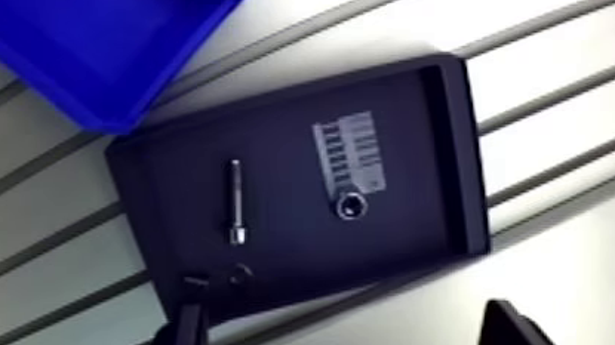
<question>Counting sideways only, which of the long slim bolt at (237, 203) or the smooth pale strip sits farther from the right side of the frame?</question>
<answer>the long slim bolt</answer>
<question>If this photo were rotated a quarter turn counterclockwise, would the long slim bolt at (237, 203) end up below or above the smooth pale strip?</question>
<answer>below</answer>
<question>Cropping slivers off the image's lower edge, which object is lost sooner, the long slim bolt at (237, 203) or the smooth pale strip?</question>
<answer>the smooth pale strip</answer>
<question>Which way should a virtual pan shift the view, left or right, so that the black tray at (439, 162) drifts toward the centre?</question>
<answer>right</answer>
